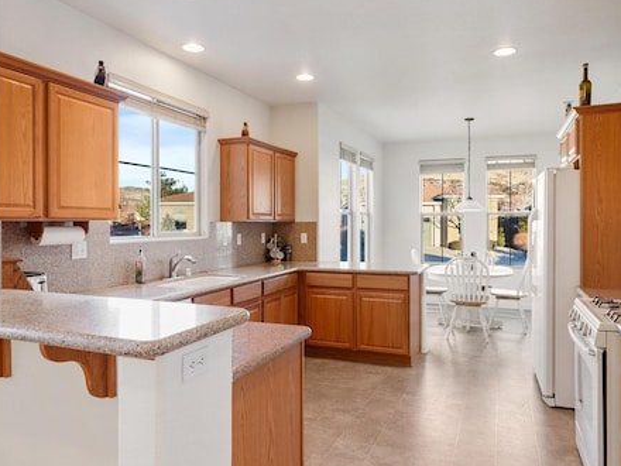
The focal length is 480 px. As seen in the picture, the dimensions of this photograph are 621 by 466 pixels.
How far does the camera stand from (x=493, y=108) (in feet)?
18.5

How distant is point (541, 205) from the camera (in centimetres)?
361

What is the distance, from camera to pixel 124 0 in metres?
2.87

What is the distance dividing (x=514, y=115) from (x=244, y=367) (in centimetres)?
563

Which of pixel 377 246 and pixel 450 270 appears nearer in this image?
pixel 450 270

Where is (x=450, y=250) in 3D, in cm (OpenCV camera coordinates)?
(230, 29, 787)

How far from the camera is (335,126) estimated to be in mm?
5881

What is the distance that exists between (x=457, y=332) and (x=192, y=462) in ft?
17.2

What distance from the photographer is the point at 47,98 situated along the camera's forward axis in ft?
7.59

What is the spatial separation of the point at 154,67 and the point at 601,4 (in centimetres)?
310

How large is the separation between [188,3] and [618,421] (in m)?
3.18

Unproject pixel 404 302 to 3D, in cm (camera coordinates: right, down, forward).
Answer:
(86, 64, 439)

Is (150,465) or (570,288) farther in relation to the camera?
(570,288)

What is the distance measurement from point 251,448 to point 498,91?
4.55m

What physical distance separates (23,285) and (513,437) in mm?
2886

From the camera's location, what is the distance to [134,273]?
11.4 feet

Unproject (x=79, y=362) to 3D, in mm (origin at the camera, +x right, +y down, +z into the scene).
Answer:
(-532, 297, 1102)

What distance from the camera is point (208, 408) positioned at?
109cm

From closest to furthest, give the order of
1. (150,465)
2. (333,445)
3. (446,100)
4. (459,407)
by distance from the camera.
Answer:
(150,465)
(333,445)
(459,407)
(446,100)

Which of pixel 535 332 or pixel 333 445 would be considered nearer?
pixel 333 445

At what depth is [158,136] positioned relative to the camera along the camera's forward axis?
384 centimetres

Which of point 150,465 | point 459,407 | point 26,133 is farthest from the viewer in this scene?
point 459,407

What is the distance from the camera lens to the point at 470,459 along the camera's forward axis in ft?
8.78
